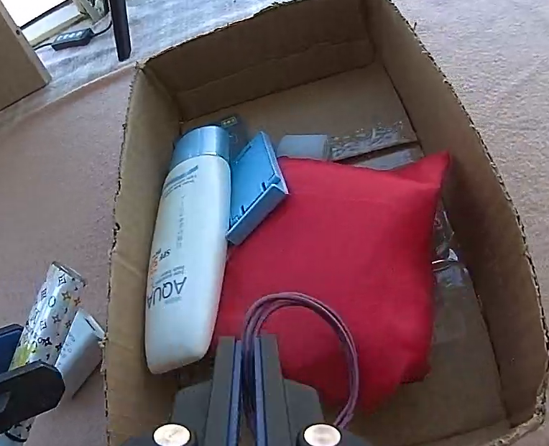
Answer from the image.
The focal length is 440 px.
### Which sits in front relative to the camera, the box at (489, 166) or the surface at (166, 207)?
the box at (489, 166)

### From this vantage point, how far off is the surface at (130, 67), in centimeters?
39.8 centimeters

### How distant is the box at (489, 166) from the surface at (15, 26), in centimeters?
49.0 centimeters

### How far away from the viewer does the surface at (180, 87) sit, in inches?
12.0 inches

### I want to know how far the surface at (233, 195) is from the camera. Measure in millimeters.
237 millimeters

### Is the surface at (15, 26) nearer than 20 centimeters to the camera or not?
no

